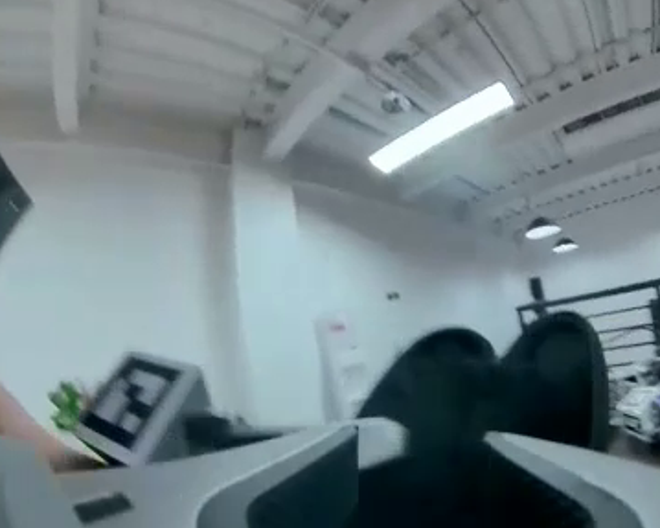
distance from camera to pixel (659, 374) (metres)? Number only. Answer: 0.313
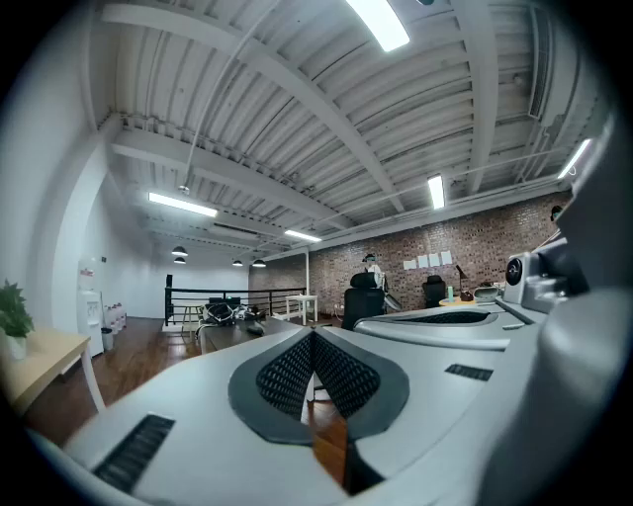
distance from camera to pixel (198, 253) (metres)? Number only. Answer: 5.581
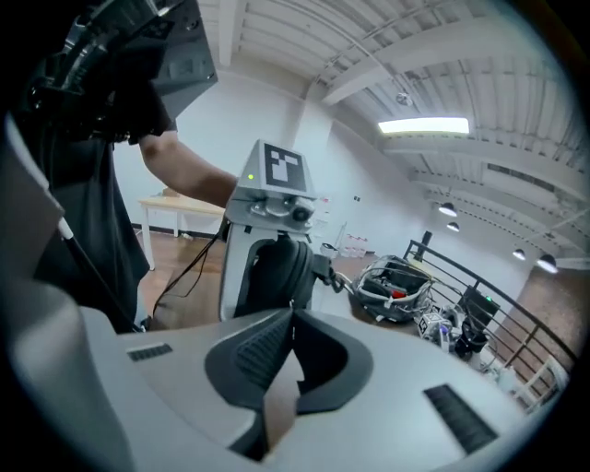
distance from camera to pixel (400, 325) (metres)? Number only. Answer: 0.390
